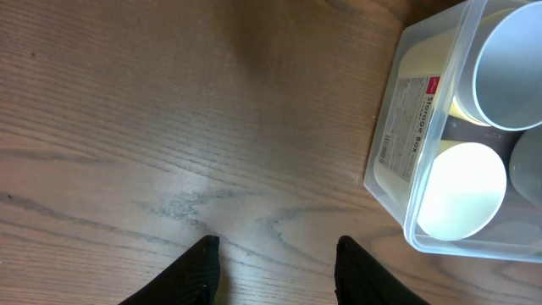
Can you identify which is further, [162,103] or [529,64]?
[162,103]

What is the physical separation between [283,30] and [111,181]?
208mm

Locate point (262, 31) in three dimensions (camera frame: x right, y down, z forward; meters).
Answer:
(-0.009, -0.108, 0.240)

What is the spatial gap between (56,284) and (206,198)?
0.567ft

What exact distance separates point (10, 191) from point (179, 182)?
0.478 feet

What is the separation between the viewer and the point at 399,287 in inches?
2.40

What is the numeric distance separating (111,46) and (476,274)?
0.48 m

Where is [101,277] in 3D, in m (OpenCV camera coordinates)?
(-0.174, 0.124, 0.276)

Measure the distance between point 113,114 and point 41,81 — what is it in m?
0.06

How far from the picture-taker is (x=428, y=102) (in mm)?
189

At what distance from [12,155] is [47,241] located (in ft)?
0.28

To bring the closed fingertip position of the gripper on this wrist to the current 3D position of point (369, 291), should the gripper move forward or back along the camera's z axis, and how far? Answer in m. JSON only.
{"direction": "back", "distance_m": 0.033}

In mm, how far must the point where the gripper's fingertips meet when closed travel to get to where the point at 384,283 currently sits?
42

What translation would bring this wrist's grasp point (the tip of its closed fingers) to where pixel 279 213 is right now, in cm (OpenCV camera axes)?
(0.7, 2.7, 19.3)

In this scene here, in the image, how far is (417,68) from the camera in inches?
8.46

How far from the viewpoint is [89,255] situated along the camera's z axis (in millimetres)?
269

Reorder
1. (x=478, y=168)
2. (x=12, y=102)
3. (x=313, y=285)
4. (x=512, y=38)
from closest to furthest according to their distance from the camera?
(x=512, y=38)
(x=478, y=168)
(x=12, y=102)
(x=313, y=285)

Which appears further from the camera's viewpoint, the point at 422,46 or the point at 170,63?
the point at 170,63

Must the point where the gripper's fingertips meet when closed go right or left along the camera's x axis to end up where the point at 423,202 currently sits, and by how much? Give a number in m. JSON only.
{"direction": "right", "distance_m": 0.111}

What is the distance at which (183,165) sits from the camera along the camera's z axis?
26.0cm

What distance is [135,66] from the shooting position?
0.761ft

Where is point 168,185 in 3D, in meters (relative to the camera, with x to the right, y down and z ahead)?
(-0.099, 0.029, 0.263)

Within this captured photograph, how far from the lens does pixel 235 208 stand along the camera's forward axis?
0.916ft

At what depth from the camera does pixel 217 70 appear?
0.24 m

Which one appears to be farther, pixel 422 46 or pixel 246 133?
pixel 246 133

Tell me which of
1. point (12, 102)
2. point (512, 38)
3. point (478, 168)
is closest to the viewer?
point (512, 38)

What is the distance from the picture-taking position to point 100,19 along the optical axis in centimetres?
21.9
